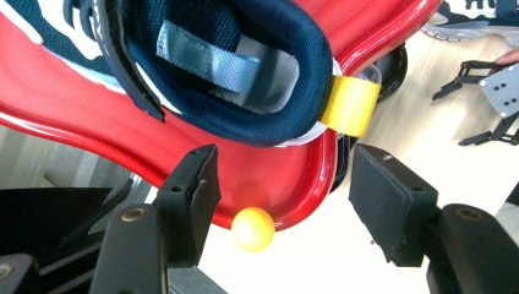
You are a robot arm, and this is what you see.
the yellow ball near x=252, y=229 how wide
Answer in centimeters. roughly 3cm
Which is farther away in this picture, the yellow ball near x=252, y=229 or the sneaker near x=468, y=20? My answer is the sneaker.
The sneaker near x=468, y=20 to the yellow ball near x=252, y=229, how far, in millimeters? Straight line: 492mm.
